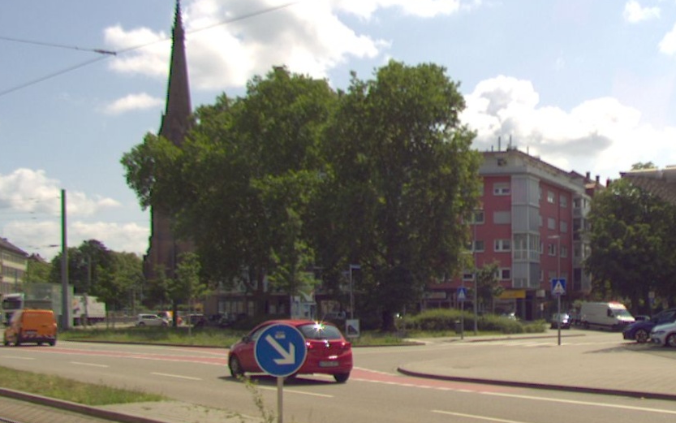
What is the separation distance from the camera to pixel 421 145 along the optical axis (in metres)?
56.7

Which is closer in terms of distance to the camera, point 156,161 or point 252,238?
point 252,238

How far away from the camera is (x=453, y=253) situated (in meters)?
57.2

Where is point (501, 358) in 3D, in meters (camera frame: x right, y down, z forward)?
(5.48, 4.78, 26.56)

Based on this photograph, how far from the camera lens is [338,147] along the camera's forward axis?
2238 inches

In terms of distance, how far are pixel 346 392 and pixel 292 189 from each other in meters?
41.9

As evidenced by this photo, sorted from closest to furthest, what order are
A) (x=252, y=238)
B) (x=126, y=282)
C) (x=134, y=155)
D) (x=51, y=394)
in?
(x=51, y=394)
(x=126, y=282)
(x=252, y=238)
(x=134, y=155)

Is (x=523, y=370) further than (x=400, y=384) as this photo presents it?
Yes

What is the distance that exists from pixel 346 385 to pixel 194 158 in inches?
1928

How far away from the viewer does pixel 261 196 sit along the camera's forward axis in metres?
57.1

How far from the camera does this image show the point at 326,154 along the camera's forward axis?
55.4 meters

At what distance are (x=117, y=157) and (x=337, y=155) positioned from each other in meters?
23.4

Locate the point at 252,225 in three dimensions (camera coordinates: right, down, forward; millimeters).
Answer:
(-6359, 1152, 64942)

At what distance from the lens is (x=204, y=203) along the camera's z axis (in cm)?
6422

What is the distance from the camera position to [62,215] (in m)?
62.8

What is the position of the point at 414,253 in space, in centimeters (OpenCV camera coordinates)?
(544, 289, 5715)

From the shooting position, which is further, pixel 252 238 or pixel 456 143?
pixel 252 238

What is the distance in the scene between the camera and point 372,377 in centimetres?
2031

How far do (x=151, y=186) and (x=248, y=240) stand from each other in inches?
456

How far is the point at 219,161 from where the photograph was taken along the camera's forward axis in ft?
199

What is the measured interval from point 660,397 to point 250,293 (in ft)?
200

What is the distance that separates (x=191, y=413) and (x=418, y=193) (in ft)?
148

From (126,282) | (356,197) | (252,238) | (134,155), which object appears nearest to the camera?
(356,197)
